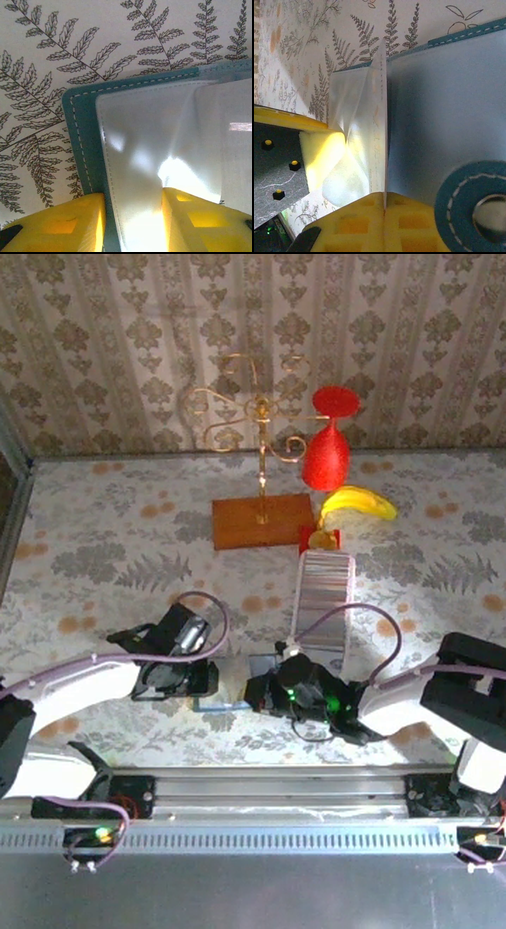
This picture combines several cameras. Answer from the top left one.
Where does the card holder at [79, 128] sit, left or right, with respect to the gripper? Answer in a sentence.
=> In the photo, the card holder at [79, 128] is found to the left of the gripper.
